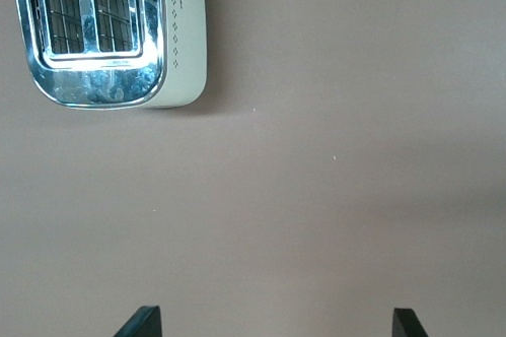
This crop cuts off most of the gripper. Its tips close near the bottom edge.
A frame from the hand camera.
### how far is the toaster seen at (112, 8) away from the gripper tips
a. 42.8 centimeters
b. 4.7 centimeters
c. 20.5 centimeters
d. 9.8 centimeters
a. 42.8 centimeters

